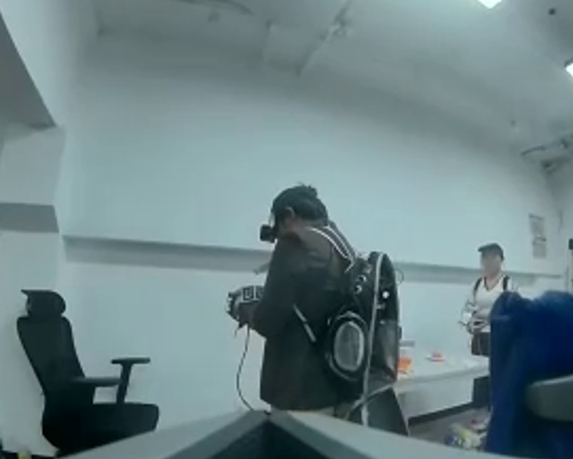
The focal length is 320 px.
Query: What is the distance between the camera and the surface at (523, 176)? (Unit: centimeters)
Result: 357.7 cm
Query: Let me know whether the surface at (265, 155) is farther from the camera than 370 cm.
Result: no
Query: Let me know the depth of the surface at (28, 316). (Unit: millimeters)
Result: 1297 mm
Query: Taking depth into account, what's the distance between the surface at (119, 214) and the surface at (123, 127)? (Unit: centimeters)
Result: 61.9 cm
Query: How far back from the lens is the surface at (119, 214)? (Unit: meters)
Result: 1.879 m
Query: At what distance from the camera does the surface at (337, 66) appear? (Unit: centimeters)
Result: 264.9 cm
